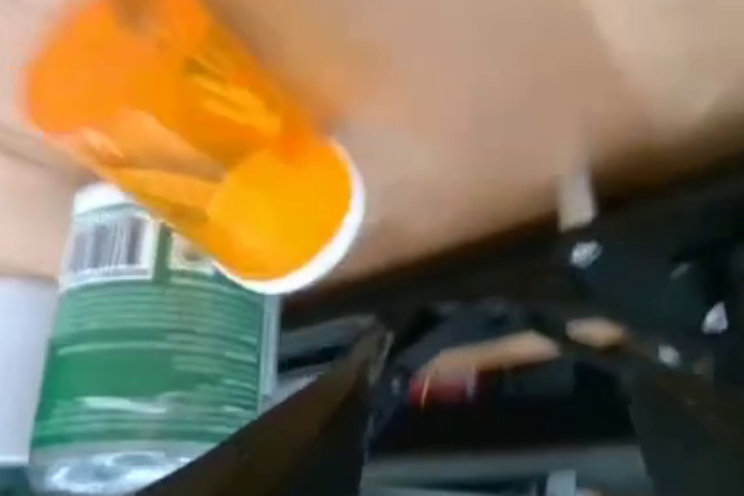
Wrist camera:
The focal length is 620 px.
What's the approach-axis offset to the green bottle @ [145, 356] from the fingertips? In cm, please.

about 4.2 cm

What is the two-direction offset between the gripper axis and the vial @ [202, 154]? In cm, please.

left 6.1 cm / up 3.7 cm

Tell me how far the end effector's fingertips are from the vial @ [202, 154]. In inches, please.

about 3.2 in

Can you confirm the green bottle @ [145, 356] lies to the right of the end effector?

no

